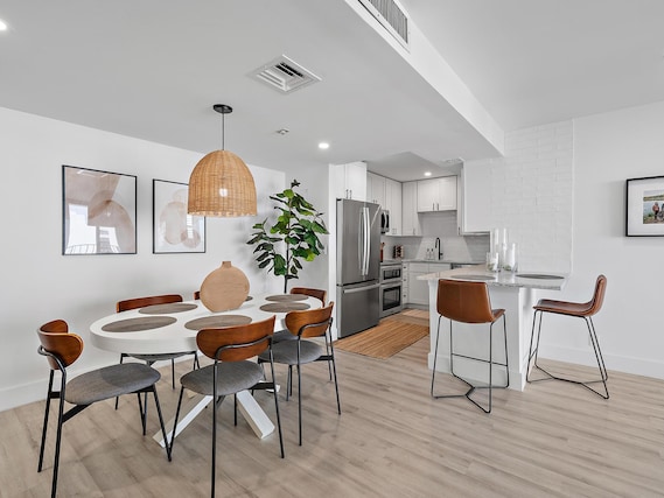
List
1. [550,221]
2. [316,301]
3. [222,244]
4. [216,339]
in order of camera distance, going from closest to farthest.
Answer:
[216,339], [316,301], [550,221], [222,244]

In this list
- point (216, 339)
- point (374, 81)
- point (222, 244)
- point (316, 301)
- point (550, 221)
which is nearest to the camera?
point (216, 339)

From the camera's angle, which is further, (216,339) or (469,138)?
(469,138)

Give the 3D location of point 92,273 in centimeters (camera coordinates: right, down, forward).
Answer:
(-216, 22, 308)

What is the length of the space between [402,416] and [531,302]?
1864mm

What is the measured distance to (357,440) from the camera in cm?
210

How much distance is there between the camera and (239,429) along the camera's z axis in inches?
89.8

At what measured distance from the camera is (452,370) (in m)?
3.08

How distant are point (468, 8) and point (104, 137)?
317 centimetres

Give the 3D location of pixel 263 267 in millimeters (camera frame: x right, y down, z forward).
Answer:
(-869, 238, 4232)

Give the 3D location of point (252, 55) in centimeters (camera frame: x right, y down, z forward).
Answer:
(-44, -110, 188)

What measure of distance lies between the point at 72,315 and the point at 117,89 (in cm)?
197

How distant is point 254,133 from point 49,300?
2.26 meters

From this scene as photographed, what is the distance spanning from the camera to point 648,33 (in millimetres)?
1934

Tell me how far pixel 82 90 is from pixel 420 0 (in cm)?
229

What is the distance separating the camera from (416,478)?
1741 millimetres

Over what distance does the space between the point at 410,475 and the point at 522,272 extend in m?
2.61

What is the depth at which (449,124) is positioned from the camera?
277 centimetres

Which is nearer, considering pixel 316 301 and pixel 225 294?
pixel 225 294

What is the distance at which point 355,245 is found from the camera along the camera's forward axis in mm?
4580

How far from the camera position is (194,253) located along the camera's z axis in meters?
3.82

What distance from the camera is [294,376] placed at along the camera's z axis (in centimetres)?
315
